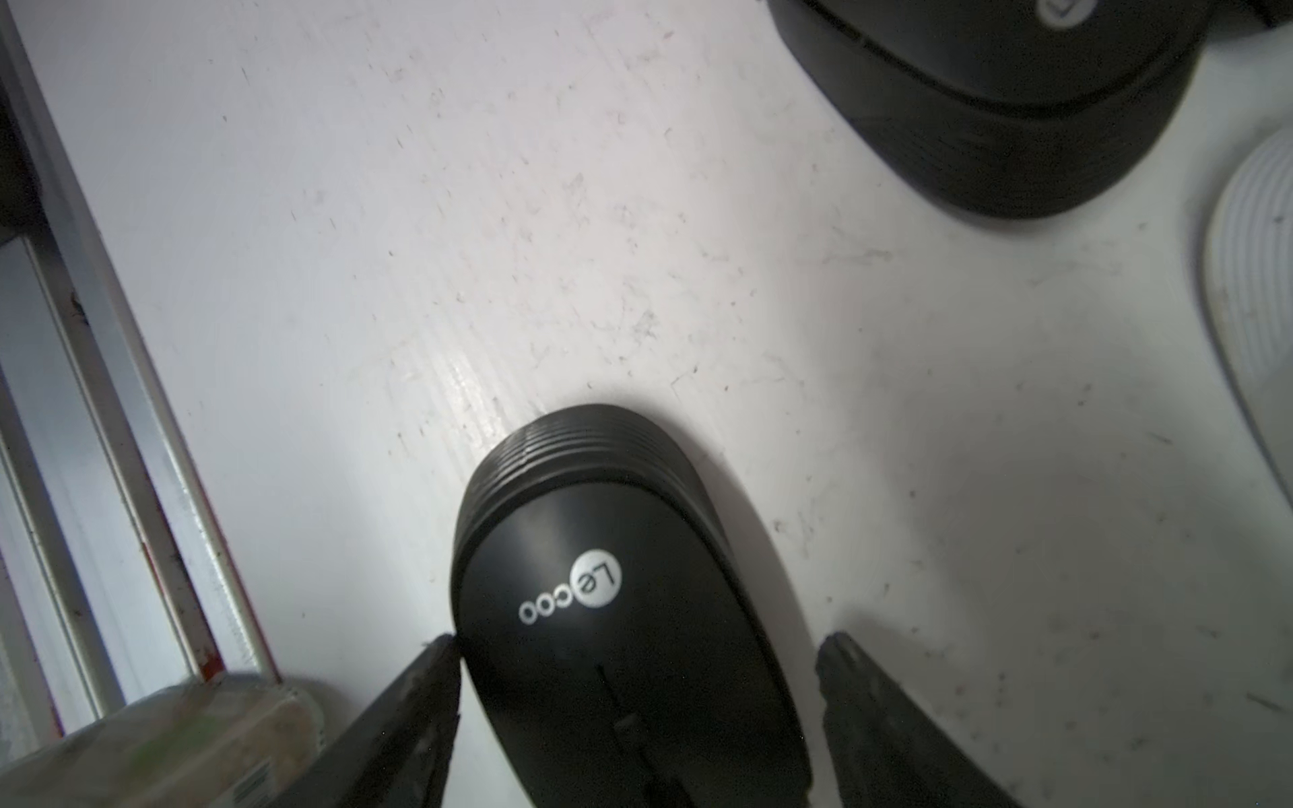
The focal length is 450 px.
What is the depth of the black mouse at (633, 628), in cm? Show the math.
Physical size ≈ 5.4 cm
Endpoints: (477, 692), (742, 584)
Apparent size = √((742 − 477)² + (692 − 584)²) = 286 px
Distance = focal length × physical size / apparent size = 450 × 5.4 / 286 = 8.5 cm
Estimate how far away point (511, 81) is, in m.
0.125
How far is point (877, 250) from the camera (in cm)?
11.2
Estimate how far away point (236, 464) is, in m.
0.125
